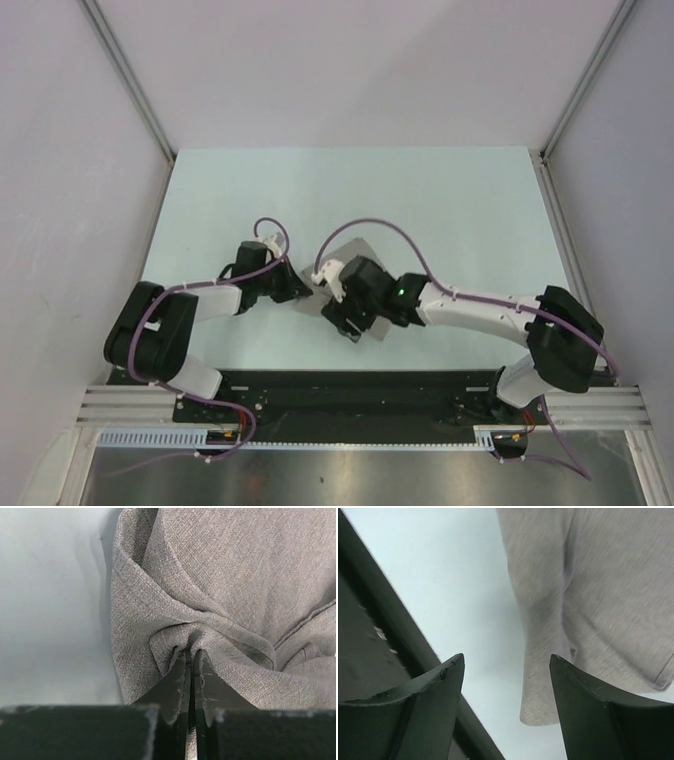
[request] Which is further into the scene, the point at 54,550 or the napkin at 253,567? Format: JSON
[reply] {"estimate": "napkin at 253,567"}
[request] Straight-line distance, the napkin at 253,567 to the point at 33,635 (mm)? A rough figure will do. Format: JSON
[reply] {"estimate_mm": 127}
[request] What depth would a depth sensor at the camera report for the point at 59,541 (mm)? A rough figure will do. Format: JSON
[reply] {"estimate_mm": 110}
[request] Could you figure out which of the point at 33,635 and the point at 211,592 is farther away? Format: JSON
[reply] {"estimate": "point at 211,592"}
[request] Where along the depth axis is the point at 92,643, counting from the camera (mm)? A rough figure will do. Format: JSON
[reply] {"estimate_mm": 129}
[request] What's the distance to the point at 178,527 from the camera position (mm)? A rough figure will do. Format: JSON
[reply] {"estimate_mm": 133}
[request] What distance separates the point at 1,631 from the camera (mm)? A rough figure will do. Format: JSON
[reply] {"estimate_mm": 107}
[request] Estimate, in the real 3D scene, the distance from the point at 92,643 to the point at 211,592. Measure in mm. A rough figure will do. Format: JSON
[reply] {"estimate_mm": 69}
